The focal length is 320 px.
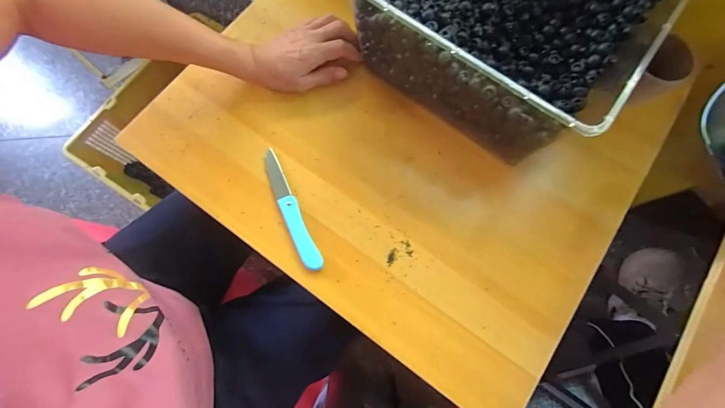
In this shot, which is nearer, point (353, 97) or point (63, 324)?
point (63, 324)

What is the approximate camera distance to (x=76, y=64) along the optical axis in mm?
1051

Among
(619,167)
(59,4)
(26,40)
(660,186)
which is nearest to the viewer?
(59,4)

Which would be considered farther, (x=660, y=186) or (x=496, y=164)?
(x=660, y=186)

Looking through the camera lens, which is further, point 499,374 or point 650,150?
point 650,150

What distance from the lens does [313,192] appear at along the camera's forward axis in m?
0.415

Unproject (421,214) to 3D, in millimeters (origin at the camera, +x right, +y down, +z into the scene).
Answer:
(76, 13, 411)

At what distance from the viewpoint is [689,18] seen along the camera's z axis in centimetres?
45.3

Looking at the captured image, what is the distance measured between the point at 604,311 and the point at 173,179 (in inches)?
39.19

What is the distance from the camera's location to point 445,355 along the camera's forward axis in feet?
1.171

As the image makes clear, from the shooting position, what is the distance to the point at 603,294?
849 mm

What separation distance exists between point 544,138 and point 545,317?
201mm

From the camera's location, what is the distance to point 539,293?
0.377 meters

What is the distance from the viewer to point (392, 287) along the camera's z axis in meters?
0.386

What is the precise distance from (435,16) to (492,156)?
186 mm

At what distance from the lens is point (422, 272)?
1.283 feet

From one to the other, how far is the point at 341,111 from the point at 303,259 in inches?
8.11

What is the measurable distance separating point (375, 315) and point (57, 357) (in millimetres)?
272

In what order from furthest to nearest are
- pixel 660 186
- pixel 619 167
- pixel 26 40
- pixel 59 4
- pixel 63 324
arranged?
pixel 26 40 → pixel 660 186 → pixel 619 167 → pixel 59 4 → pixel 63 324

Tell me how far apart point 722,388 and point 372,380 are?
0.738 meters

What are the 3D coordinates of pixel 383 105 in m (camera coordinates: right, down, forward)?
(0.029, -0.137, 0.450)

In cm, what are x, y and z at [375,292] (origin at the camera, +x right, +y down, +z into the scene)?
(1.6, 10.4, 38.5)

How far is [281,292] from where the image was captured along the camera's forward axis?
0.509m
